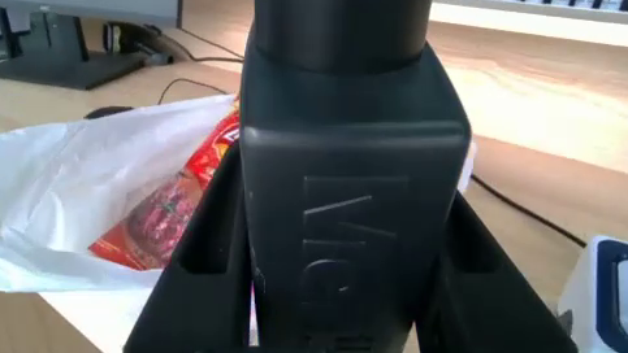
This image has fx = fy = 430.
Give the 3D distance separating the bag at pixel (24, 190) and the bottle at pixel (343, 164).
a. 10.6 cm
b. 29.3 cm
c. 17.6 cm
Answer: b
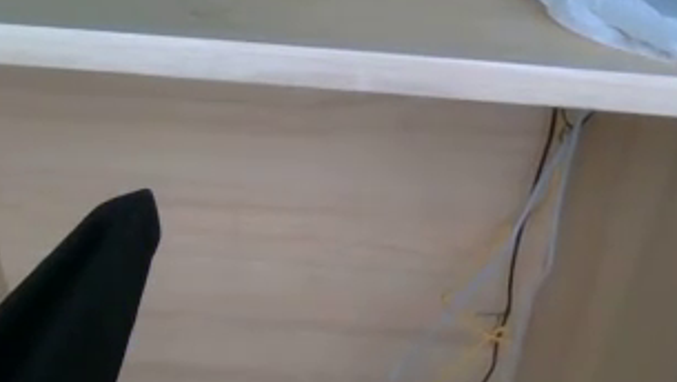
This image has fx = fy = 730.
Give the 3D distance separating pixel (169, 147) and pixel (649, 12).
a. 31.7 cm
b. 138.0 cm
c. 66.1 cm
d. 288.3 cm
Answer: c
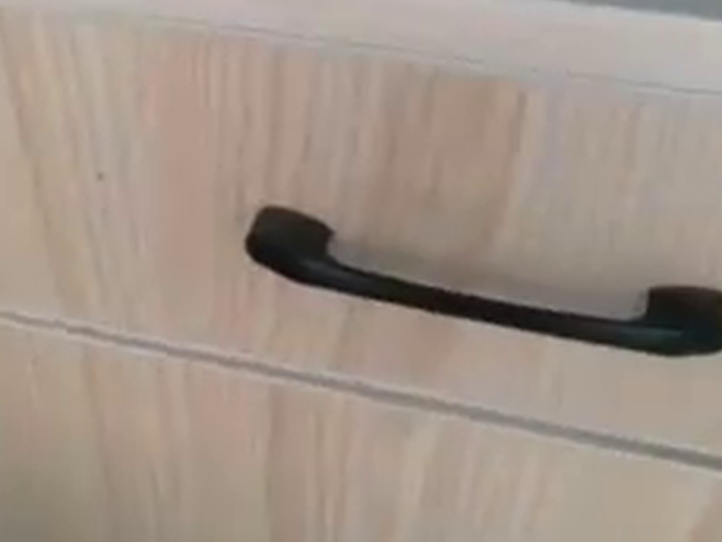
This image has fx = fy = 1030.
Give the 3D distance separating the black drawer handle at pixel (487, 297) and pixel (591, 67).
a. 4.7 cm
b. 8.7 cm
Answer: b
